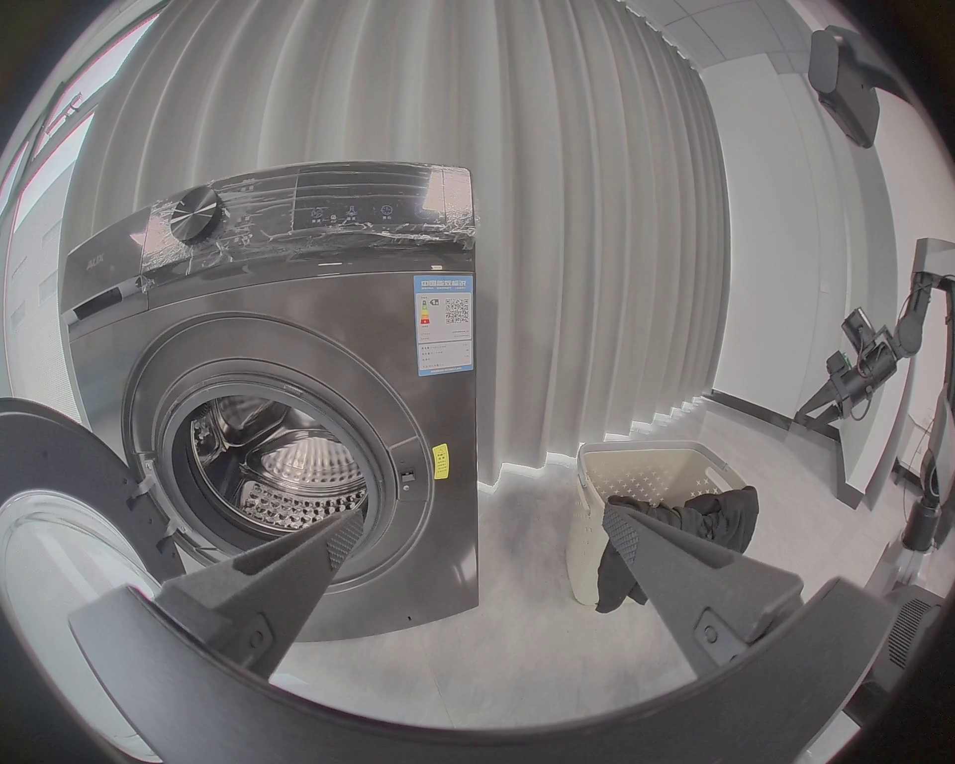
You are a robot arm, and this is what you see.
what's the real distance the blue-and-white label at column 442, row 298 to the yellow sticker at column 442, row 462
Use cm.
~20.7 centimetres.
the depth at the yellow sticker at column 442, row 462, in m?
~0.332 metres.
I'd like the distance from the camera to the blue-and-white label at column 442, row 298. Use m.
~0.269 metres.
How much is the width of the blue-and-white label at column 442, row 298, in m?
~0.064 metres.
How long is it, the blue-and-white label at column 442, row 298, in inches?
~4.3 inches.
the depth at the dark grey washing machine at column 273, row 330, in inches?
~8.5 inches.
